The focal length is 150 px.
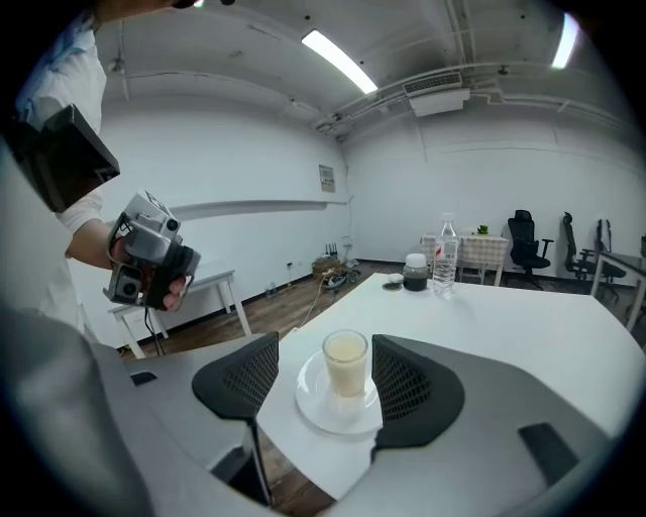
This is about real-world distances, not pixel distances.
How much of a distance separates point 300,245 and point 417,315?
97.03 inches

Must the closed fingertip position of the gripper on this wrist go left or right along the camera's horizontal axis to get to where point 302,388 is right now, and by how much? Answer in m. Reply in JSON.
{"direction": "left", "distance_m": 0.024}

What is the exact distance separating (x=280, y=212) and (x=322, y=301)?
1.511 metres

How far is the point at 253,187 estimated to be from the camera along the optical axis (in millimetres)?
1879

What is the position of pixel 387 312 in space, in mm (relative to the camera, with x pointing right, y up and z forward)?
(157, -130, 351)

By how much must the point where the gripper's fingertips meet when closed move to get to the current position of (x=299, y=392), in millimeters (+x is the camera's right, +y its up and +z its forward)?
(-28, -138, 72)

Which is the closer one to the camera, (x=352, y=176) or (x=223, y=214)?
(x=223, y=214)

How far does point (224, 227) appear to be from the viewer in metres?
1.766

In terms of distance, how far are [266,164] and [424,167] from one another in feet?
8.671

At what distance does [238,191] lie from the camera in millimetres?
1746

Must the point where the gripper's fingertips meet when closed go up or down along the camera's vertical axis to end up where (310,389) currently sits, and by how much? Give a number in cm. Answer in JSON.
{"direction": "down", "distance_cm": 13.4}

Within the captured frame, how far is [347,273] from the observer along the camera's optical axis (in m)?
2.571

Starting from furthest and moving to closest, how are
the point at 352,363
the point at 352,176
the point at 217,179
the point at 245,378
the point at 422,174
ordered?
1. the point at 352,176
2. the point at 422,174
3. the point at 217,179
4. the point at 352,363
5. the point at 245,378

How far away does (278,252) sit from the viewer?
236.9 centimetres

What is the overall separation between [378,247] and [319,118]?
9.391 ft

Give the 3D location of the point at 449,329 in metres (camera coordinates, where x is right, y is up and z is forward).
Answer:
(0.256, -0.141, 0.241)

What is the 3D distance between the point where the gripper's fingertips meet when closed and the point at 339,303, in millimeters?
335

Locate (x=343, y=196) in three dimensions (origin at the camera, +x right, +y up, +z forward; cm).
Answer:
(44.8, 142.6, 323.8)

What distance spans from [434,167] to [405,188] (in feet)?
2.152

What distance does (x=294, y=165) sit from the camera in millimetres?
2275

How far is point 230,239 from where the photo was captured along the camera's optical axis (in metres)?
1.838

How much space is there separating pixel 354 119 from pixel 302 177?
5.732 feet

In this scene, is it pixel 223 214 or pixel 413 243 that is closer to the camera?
pixel 223 214

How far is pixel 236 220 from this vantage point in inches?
73.57

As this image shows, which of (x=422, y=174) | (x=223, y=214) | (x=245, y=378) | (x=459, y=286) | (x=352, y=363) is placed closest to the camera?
(x=245, y=378)

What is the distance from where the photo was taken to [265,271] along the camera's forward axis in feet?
7.382

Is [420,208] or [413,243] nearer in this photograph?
[420,208]
